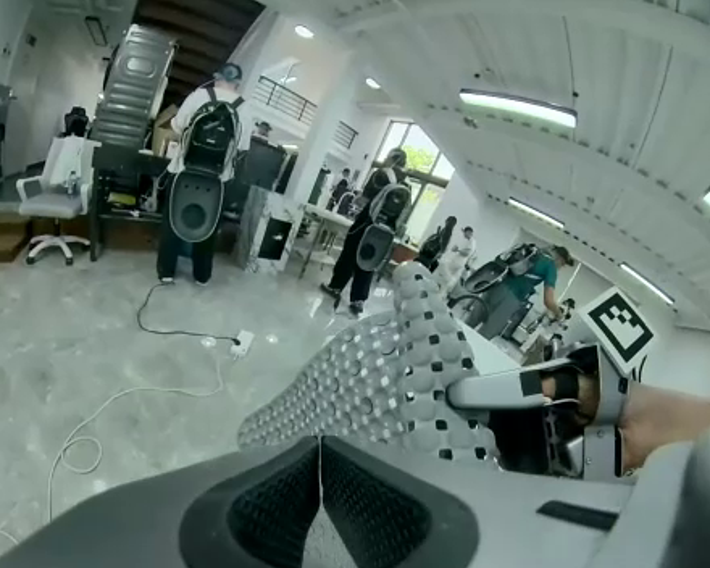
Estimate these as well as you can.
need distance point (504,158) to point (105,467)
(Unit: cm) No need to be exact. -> They're about 567 cm apart.
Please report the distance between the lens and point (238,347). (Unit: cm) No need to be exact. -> About 129 cm.
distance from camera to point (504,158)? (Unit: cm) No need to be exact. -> It's roughly 392 cm from the lens.
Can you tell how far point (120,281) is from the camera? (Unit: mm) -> The depth is 1292 mm.
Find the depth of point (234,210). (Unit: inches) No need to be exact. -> Around 108 in.
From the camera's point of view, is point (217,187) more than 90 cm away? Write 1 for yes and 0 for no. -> 1
